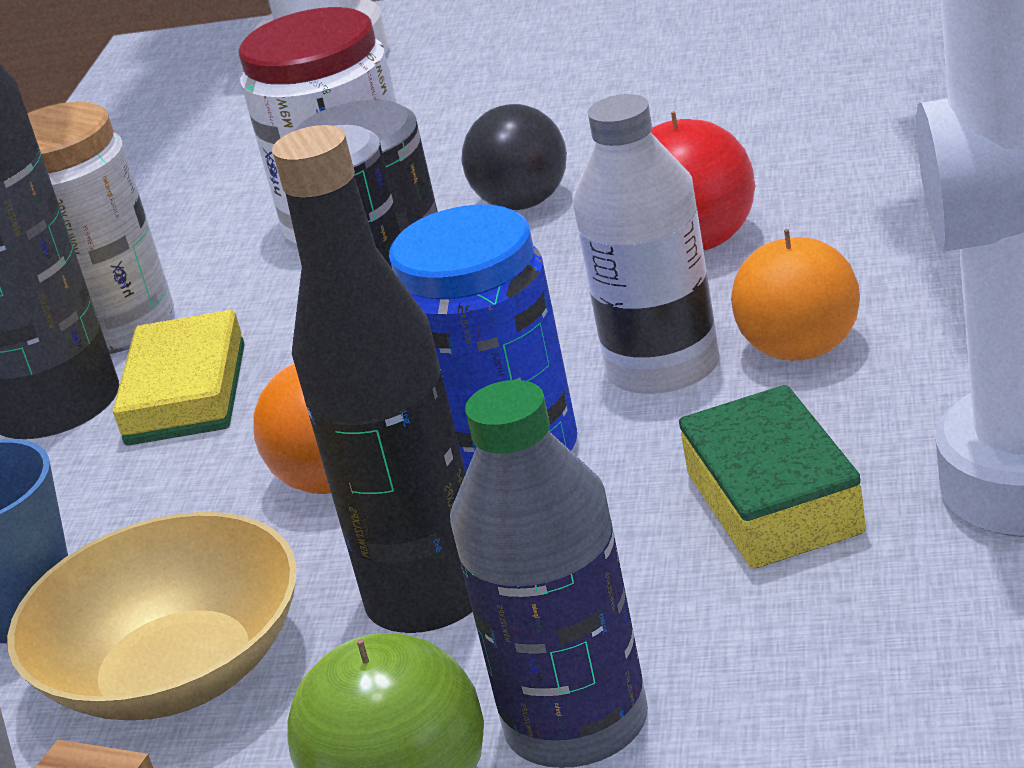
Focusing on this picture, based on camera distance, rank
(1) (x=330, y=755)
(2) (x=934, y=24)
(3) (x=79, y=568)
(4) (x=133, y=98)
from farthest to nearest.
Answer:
(4) (x=133, y=98) → (2) (x=934, y=24) → (3) (x=79, y=568) → (1) (x=330, y=755)

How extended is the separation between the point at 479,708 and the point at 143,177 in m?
0.69

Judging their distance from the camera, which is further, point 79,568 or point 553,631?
point 79,568

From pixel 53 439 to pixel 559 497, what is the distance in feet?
1.45

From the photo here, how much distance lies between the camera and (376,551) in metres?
0.88

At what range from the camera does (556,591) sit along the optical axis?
0.77m

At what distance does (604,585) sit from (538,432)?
0.07 meters

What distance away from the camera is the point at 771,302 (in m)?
1.00

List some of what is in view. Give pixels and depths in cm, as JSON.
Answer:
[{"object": "sponge", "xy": [180, 378], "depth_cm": 108.9}]

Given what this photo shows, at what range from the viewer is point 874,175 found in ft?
3.90

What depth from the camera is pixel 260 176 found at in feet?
4.43

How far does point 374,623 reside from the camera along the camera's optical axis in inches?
36.06

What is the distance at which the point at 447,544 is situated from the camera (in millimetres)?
886

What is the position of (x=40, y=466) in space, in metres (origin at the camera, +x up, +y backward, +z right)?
(-0.039, -0.953, -0.223)

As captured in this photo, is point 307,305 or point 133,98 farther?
point 133,98

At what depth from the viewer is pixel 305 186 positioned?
80.3 centimetres

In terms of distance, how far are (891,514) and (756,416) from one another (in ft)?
0.25

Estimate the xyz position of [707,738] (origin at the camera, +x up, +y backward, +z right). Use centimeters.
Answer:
(-14.3, -81.2, 7.9)
